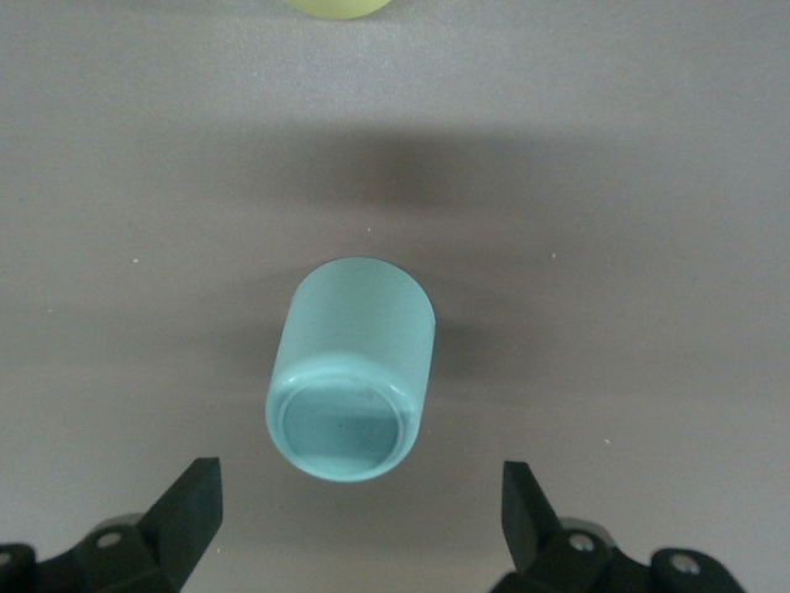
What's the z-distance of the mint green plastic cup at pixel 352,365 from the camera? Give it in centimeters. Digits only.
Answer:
17
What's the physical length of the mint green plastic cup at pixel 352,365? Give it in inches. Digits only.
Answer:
4
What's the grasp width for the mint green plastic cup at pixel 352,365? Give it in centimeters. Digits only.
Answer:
6
